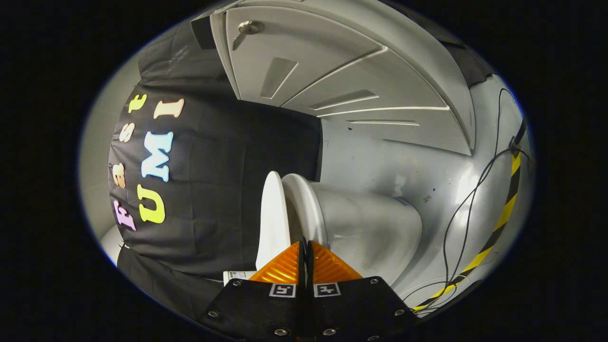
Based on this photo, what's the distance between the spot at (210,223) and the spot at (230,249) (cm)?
Approximately 27.2 centimeters.
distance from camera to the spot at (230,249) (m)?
Approximately 0.909 meters.
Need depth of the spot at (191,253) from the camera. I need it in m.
Approximately 0.768 meters.
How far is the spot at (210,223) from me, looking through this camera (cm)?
Approximately 85.2 centimeters.
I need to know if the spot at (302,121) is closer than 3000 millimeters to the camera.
Yes.
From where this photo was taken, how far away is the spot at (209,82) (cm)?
Approximately 68.0 centimeters.
